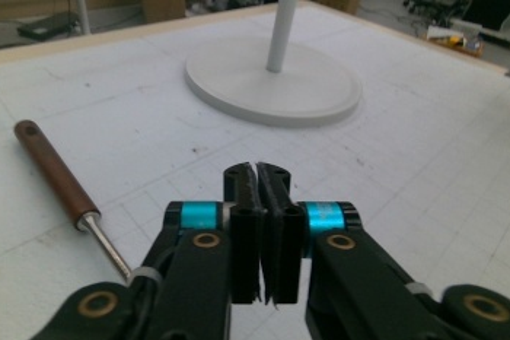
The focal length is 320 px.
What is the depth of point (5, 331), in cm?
15.5
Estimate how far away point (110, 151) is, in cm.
26.4
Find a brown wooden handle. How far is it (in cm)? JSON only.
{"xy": [76, 200], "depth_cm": 19.7}
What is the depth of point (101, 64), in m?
0.376
